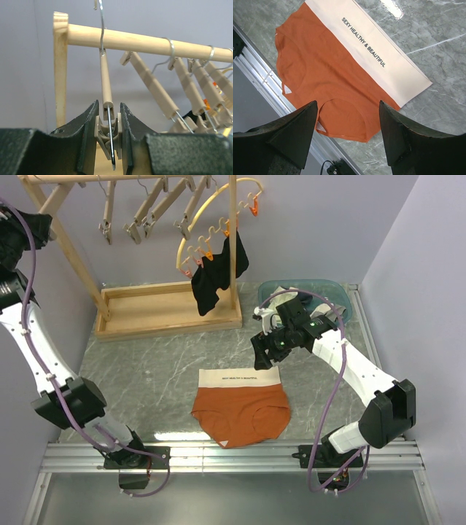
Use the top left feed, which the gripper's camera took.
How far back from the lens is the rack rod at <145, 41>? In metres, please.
0.227 metres

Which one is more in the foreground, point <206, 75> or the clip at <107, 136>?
the clip at <107, 136>

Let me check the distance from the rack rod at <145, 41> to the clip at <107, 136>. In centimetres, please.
16.5 centimetres

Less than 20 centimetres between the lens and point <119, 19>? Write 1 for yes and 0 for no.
0

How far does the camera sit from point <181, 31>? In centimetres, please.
49.4 centimetres

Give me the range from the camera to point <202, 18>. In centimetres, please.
48.7 centimetres

